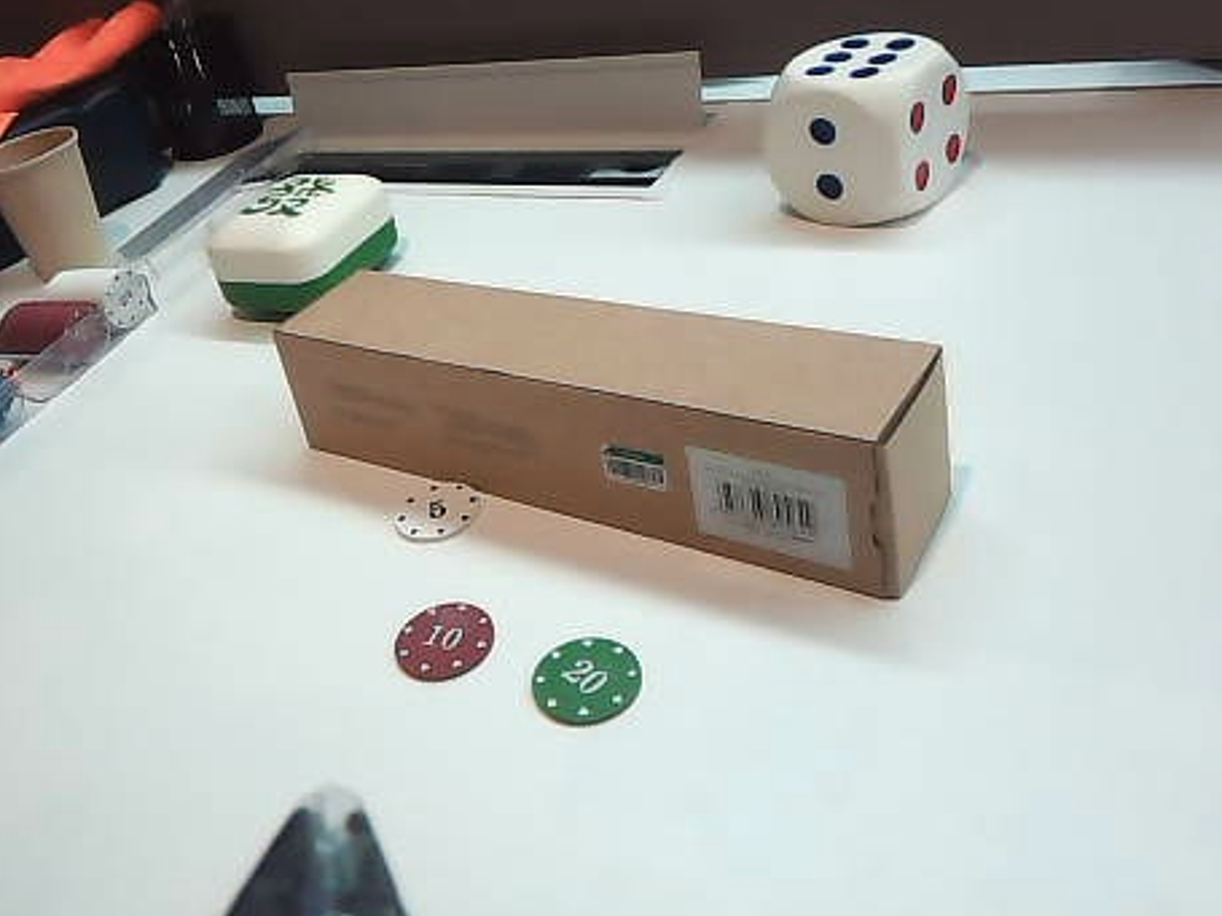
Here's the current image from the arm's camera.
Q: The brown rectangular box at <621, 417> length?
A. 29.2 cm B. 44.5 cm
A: A
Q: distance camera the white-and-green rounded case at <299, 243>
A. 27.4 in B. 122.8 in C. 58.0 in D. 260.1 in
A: A
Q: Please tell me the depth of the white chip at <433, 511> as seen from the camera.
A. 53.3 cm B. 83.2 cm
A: A
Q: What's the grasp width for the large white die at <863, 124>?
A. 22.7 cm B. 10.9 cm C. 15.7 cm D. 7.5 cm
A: B
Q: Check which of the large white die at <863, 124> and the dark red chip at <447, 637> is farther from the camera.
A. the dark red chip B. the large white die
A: B
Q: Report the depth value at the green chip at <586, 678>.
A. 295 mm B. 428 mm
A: B
